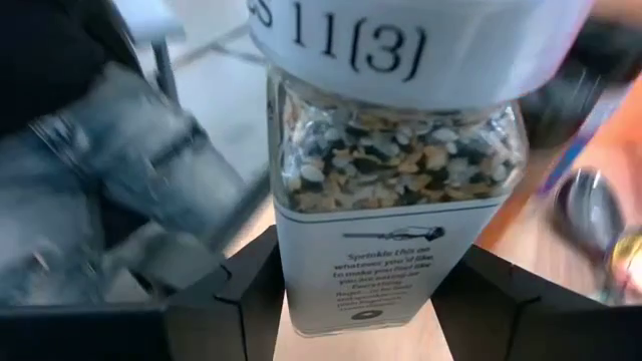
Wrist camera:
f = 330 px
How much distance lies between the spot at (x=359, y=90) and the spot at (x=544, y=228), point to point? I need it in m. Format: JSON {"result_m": 0.207}
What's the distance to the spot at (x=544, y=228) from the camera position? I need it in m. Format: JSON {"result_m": 0.199}
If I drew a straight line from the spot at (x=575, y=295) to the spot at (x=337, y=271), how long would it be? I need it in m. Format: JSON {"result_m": 0.046}
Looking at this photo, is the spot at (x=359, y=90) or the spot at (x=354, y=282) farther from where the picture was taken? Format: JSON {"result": "spot at (x=354, y=282)"}
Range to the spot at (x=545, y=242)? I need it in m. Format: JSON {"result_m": 0.191}
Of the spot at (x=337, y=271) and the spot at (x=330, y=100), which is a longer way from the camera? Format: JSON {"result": "spot at (x=337, y=271)"}
